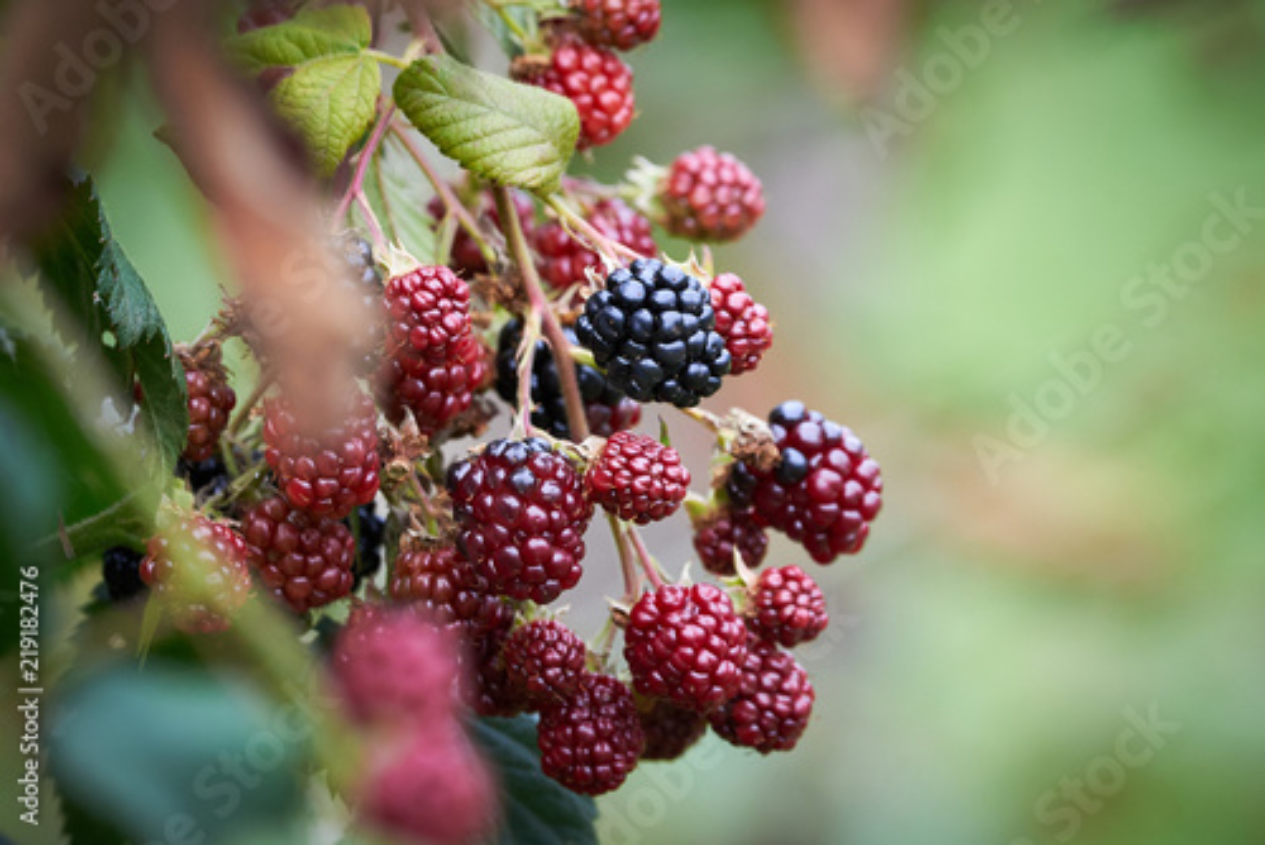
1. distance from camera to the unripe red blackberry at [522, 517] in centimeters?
25.7
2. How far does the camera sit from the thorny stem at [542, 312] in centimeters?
28.3
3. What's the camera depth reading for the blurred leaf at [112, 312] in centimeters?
21.6
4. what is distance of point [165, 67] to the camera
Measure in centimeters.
14.3
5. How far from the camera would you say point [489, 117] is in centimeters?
26.3
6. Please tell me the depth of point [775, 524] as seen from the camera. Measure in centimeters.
30.2
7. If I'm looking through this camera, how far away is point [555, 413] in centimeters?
29.0
